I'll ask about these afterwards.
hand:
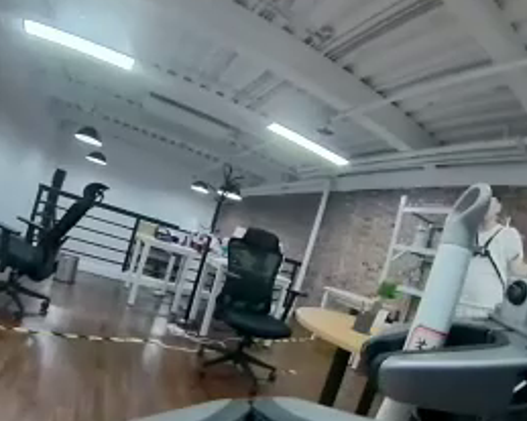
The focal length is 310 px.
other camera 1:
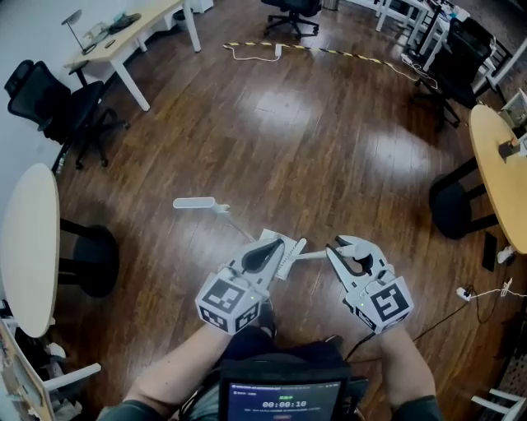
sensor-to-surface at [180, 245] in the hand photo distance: 4.10m
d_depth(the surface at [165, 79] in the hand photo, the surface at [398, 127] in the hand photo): 0.83m
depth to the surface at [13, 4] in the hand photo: 3.26m
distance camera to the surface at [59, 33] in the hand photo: 2.86m
